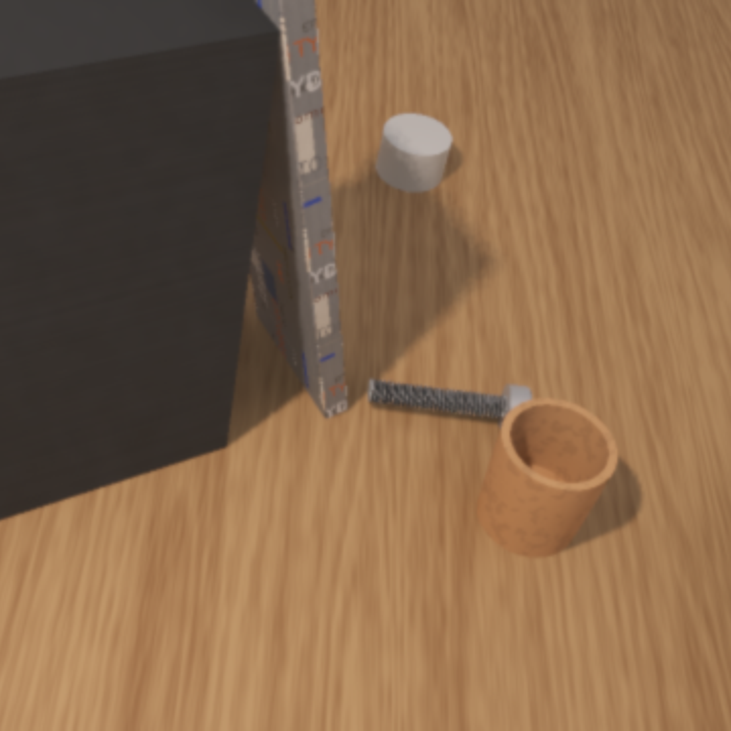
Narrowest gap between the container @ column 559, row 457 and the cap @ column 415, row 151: 13.6 centimeters
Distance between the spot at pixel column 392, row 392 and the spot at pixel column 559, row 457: 5.4 centimeters
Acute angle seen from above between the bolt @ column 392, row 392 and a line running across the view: 1°
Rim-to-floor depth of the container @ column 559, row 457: 2.7 centimeters
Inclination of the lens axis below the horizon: 46°
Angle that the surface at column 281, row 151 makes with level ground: 77°
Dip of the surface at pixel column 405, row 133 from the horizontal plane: 0°
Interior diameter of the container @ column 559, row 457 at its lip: 2.8 centimeters
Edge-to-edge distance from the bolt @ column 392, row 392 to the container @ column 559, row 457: 1.2 centimeters
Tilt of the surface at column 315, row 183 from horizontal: 90°
